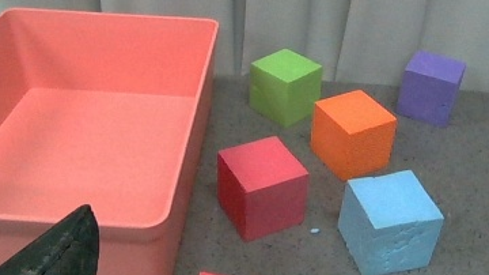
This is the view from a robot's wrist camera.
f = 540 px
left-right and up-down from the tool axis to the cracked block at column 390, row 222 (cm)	right: 8.4 and down: 20.9
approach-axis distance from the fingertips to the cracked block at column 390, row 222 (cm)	25.1
